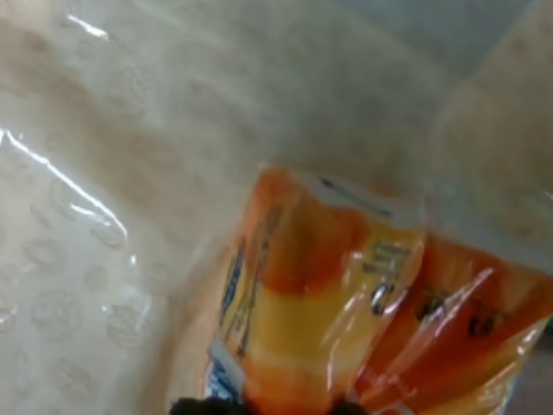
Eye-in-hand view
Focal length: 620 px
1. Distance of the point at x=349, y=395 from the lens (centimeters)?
around 9.1 centimeters
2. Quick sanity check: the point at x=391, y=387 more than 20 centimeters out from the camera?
no
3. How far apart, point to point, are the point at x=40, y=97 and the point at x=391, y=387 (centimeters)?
around 8.0 centimeters
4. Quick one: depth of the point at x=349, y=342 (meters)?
around 0.089 meters
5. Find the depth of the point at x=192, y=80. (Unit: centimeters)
around 12.0 centimeters
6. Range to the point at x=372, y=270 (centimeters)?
around 9.0 centimeters
